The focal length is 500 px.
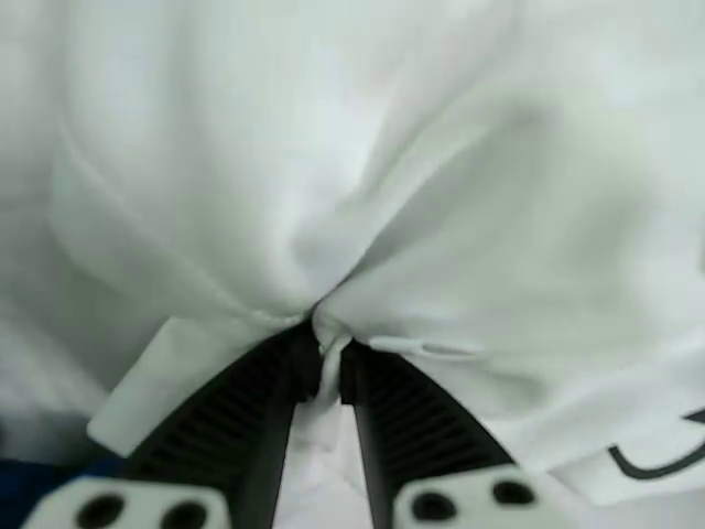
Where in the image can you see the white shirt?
[441,220]

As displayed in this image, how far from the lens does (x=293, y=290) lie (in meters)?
0.152

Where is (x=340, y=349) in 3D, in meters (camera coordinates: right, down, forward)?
(-0.004, 0.028, 0.162)

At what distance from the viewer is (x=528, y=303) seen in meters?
0.168

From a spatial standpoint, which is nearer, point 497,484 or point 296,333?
point 497,484

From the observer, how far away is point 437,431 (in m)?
0.117

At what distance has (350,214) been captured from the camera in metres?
0.144

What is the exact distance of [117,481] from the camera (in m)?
0.099

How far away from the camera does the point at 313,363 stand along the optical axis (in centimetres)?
15.8

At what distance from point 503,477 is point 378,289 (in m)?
0.072

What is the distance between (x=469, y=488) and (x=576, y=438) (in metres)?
0.119

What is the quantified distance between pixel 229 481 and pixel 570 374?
0.421ft

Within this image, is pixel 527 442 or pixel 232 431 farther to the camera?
pixel 527 442

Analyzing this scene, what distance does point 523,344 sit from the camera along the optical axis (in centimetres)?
17.5

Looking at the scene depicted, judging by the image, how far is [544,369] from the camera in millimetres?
180

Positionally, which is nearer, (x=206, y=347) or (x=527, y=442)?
(x=206, y=347)

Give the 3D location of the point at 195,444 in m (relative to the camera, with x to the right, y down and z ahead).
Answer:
(-0.035, 0.040, 0.112)

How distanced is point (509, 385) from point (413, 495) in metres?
0.100
